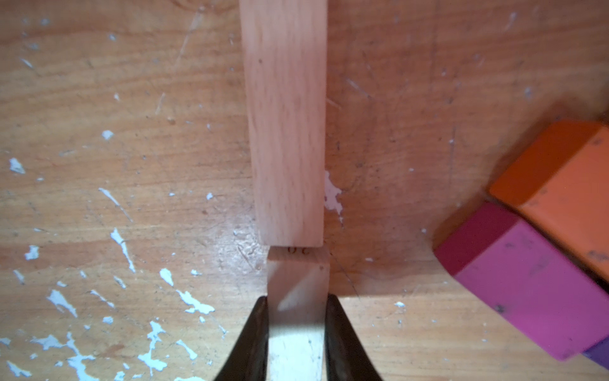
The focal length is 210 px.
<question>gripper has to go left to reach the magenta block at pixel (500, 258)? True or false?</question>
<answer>False</answer>
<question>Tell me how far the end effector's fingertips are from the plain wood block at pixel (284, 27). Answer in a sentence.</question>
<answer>The distance separating the plain wood block at pixel (284, 27) from the fingertips is 10 centimeters.</answer>
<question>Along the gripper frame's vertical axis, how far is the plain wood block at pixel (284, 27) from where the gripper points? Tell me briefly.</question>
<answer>The gripper should go 10 centimeters up.</answer>
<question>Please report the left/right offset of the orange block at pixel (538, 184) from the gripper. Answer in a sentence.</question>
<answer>Centering the tool tip on the orange block at pixel (538, 184) calls for a sideways translation of 8 centimeters to the right.</answer>
